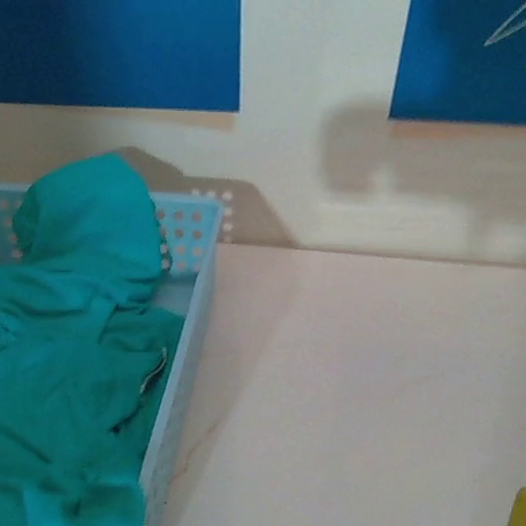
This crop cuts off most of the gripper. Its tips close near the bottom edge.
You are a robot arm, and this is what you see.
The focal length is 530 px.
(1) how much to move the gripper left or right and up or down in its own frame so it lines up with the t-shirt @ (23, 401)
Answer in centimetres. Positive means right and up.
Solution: [-12.4, -9.8]
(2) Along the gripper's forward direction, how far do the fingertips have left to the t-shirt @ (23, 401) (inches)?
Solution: 7.0
